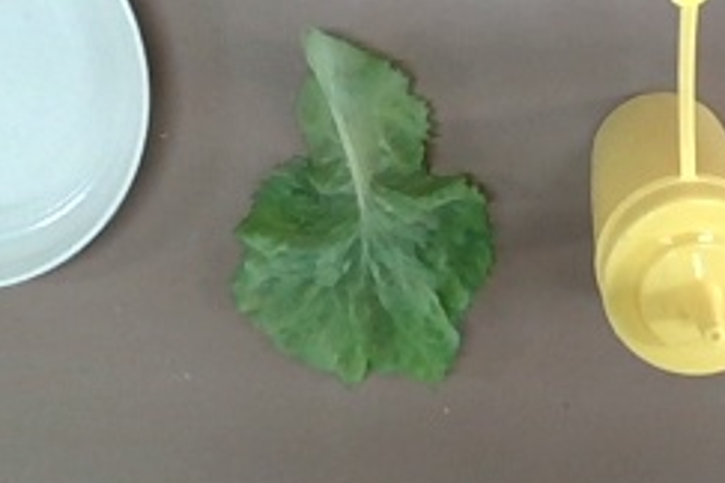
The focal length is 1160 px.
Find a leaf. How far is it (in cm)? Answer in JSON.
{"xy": [365, 248], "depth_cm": 52.5}
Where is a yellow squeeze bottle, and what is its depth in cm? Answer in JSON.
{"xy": [690, 248], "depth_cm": 36.1}
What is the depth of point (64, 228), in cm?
53.1
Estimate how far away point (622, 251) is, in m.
0.371
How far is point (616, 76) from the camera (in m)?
0.521
